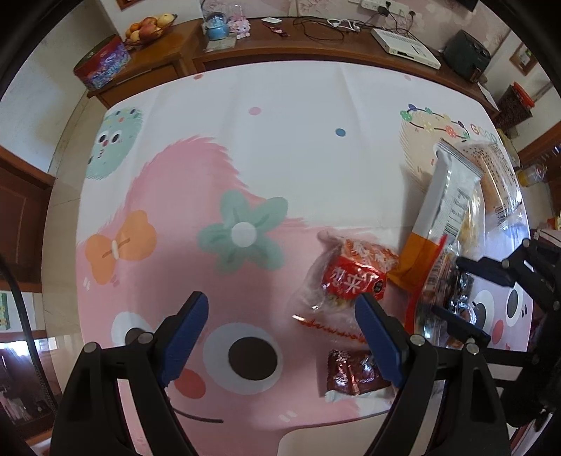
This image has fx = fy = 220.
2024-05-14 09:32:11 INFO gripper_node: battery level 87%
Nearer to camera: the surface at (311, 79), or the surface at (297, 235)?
the surface at (297, 235)
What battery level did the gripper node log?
87%
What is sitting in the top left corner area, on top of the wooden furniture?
It looks like a bowl or basket of round yellow and orange fruit.
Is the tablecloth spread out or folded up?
It is spread out flat over the table.
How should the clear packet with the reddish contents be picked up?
Gently, without crushing or tearing it.
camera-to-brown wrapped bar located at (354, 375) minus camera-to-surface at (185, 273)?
-0.036 m
